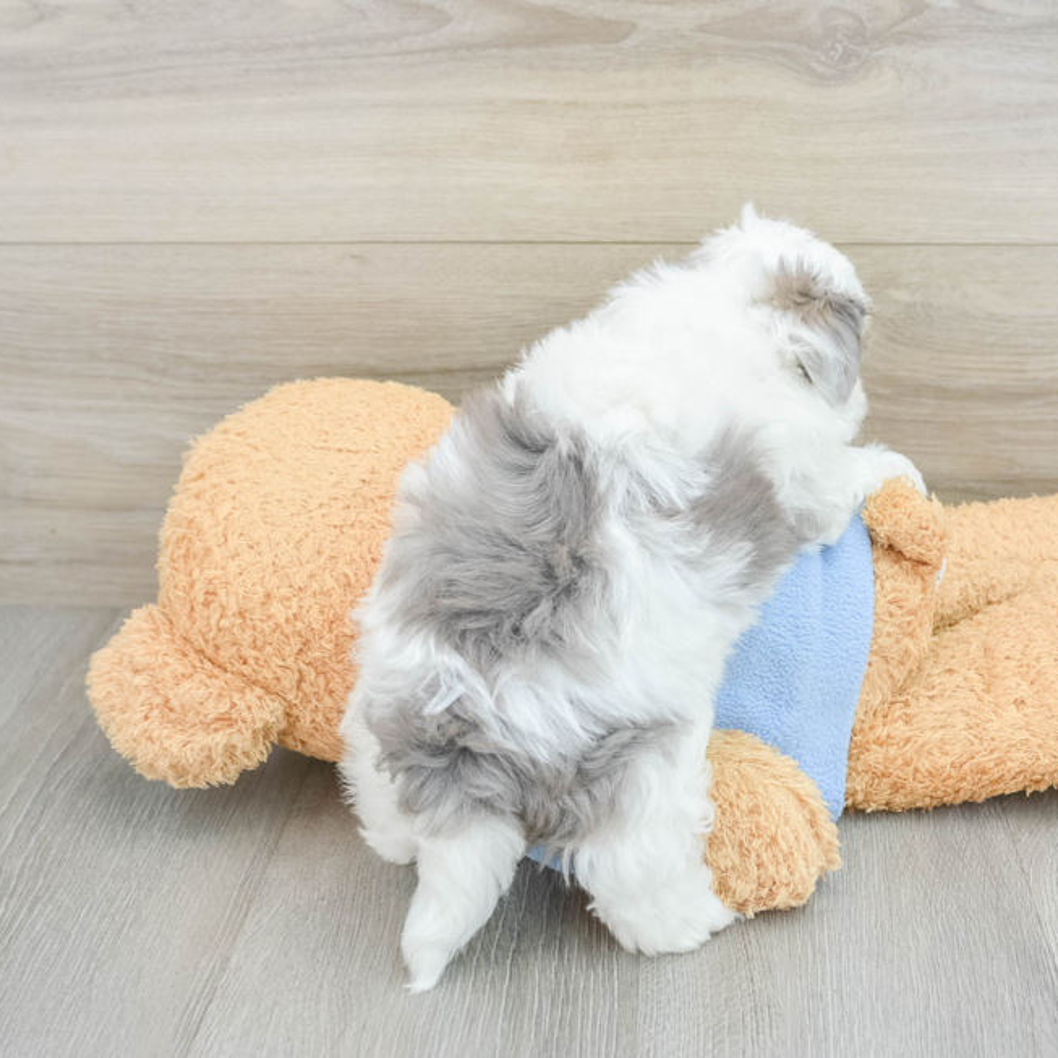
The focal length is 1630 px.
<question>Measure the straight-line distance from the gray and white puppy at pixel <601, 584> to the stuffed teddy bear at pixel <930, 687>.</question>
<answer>About 183 millimeters.</answer>
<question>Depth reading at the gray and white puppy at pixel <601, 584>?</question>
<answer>About 550 millimeters.</answer>
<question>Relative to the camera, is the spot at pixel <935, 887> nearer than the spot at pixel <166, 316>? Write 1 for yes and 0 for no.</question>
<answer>1</answer>
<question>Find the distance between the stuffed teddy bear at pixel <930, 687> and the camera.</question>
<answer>About 667 millimeters.</answer>
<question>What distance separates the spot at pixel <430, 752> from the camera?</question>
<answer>About 549 millimeters.</answer>
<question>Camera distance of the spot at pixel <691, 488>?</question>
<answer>About 566 millimeters.</answer>
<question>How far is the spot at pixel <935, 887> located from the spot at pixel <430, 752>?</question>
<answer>About 207 millimeters.</answer>
